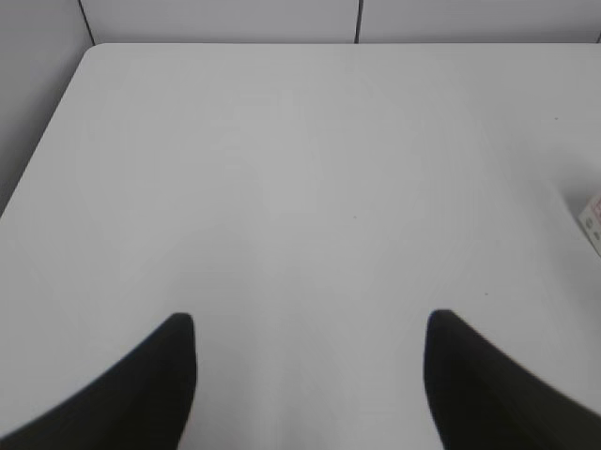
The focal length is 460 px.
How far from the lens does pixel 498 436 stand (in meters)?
0.08

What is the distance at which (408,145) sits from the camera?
0.48m

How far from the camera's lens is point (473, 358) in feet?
0.30

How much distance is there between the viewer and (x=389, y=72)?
1.897ft

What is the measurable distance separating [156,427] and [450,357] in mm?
63

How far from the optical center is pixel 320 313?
13.71 inches

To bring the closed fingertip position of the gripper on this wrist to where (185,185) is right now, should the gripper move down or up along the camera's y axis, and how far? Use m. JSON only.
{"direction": "up", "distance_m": 0.059}

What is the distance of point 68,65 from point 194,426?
49.3 cm

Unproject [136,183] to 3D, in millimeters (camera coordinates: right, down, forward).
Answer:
(-158, -26, 447)

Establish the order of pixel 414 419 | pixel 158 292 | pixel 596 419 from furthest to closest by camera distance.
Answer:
pixel 158 292, pixel 414 419, pixel 596 419

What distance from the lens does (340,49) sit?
24.42 inches

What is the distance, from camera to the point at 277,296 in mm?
359

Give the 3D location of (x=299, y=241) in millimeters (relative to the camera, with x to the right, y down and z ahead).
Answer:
(-1, 27, 397)

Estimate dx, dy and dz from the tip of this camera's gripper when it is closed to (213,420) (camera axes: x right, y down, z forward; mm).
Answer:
(-58, 100, 178)

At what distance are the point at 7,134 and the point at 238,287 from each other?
1.020 ft

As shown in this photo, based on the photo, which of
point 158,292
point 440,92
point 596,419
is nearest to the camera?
point 596,419

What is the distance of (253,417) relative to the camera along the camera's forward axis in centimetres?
29.9

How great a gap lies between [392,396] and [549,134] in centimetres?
34.0

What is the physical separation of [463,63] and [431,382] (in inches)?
21.93

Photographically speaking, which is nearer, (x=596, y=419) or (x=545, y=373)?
(x=596, y=419)

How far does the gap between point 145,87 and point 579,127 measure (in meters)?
0.49

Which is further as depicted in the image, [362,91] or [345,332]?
[362,91]

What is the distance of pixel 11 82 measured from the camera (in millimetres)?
486

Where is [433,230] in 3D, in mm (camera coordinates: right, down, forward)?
(115, 18, 402)

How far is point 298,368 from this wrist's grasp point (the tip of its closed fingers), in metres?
0.21

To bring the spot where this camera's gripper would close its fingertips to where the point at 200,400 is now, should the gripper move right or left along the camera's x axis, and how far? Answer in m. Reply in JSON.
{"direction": "left", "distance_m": 0.069}

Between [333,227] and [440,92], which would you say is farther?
[440,92]
